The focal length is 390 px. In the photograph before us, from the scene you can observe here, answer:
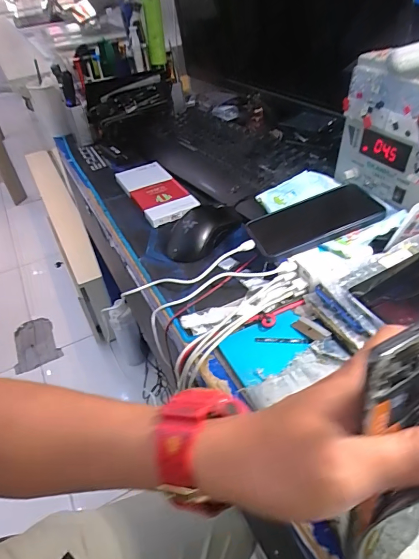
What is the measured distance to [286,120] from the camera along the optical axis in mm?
693

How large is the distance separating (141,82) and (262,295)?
0.599 meters

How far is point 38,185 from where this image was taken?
242.6 cm

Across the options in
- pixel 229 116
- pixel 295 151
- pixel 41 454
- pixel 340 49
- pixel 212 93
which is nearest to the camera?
pixel 41 454

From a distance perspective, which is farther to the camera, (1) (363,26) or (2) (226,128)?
(1) (363,26)

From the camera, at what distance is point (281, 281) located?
1.511 feet

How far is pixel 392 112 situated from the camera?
1.437 feet

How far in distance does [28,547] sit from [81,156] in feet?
2.332

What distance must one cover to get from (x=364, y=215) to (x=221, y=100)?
680 millimetres

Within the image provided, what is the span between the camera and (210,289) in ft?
1.559

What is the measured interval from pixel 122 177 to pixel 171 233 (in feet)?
0.844

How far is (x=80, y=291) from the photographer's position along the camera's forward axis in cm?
136.2

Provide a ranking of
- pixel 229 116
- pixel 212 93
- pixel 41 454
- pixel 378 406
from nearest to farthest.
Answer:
pixel 378 406
pixel 41 454
pixel 229 116
pixel 212 93

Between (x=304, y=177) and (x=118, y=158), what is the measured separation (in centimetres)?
40.5

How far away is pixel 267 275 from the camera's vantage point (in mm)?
461

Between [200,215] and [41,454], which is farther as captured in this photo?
[200,215]

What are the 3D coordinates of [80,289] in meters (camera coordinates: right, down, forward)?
(-0.452, 0.034, 1.353)

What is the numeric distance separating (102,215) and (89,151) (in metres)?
0.248

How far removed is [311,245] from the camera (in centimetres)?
46.1

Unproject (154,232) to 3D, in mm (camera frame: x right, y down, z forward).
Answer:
(-84, -72, 591)

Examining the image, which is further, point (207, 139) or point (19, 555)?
point (207, 139)

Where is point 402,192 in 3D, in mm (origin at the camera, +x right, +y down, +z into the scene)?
(233, -105, 466)

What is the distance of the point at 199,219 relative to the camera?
53.9 cm
